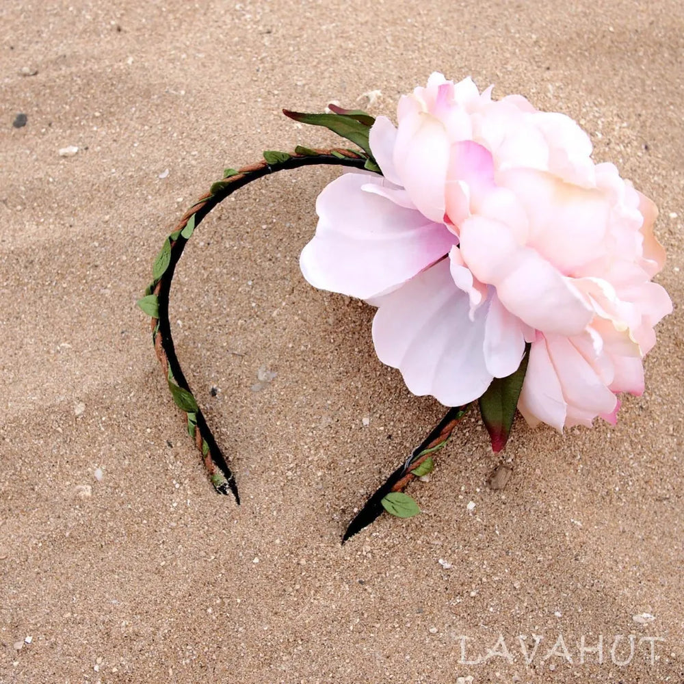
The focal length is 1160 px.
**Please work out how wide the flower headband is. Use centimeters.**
About 19.9 cm.

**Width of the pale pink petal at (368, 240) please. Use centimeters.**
About 4.9 cm.

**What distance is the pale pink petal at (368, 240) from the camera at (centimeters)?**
About 46.9 cm.

